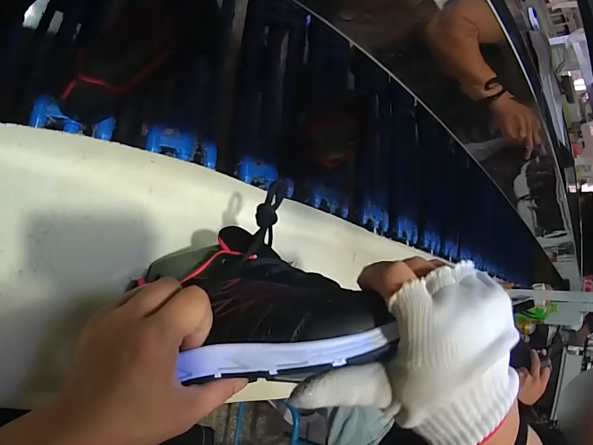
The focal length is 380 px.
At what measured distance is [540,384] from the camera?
0.692m

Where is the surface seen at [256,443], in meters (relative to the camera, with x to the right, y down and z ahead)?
(-0.145, 0.939, 1.435)

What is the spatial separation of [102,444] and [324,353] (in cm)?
13.9

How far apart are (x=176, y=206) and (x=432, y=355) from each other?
0.274m

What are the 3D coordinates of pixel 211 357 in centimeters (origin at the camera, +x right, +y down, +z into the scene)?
(-5.2, 8.5, 22.6)

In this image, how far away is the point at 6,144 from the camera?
0.245 m

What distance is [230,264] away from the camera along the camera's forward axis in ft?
0.908

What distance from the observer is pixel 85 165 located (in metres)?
0.296

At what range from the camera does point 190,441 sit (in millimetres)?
416

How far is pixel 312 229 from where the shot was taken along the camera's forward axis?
0.503 m

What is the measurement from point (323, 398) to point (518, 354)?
2.604ft

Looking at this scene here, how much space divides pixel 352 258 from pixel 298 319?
0.362 m

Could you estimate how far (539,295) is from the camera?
3.797 feet

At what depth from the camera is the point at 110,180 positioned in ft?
1.022

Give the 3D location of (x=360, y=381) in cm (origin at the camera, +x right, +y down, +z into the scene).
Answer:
(3.8, 8.7, 19.8)

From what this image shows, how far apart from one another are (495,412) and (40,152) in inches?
15.16

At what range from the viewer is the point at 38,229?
0.263 metres
